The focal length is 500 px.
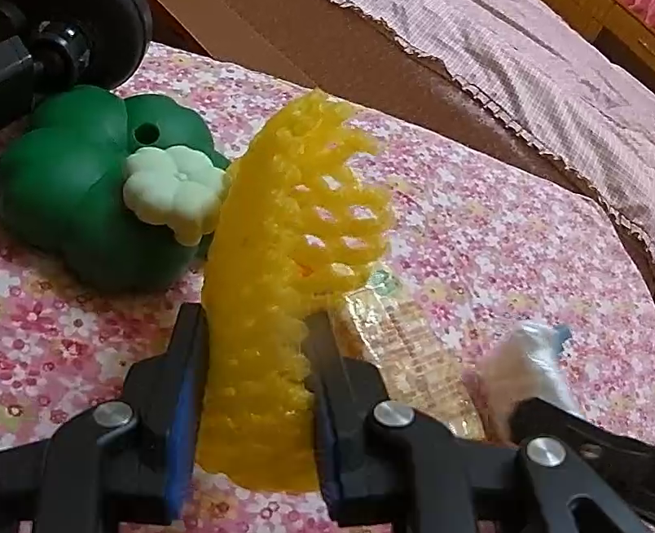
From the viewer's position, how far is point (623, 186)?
731 mm

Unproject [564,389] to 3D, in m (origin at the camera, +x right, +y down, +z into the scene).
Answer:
(0.089, 0.048, 0.170)

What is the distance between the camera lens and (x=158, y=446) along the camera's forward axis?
6.9 centimetres

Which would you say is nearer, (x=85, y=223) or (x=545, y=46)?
(x=85, y=223)

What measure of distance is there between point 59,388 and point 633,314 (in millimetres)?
359

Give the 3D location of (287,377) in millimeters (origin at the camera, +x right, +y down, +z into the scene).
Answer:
(-7, 20, 88)

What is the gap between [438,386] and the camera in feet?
0.56

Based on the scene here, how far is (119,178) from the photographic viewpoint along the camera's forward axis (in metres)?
0.15

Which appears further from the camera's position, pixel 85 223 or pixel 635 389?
pixel 635 389

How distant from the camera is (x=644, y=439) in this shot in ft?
0.79

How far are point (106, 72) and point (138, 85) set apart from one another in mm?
48

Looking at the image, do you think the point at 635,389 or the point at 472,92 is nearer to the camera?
the point at 635,389

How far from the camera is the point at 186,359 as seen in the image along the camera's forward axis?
0.09 meters

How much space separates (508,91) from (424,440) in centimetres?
83.7

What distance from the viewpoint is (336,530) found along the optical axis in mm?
141

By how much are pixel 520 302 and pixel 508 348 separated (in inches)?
3.55

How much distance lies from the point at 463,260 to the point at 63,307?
0.638 feet

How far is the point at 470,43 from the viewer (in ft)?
2.71

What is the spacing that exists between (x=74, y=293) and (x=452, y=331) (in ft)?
0.52

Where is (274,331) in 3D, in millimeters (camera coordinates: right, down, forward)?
(-9, 12, 90)

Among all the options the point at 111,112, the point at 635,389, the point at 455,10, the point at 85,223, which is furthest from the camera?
the point at 455,10

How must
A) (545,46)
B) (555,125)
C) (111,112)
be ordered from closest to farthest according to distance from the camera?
(111,112) → (555,125) → (545,46)

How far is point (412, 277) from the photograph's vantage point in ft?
0.76
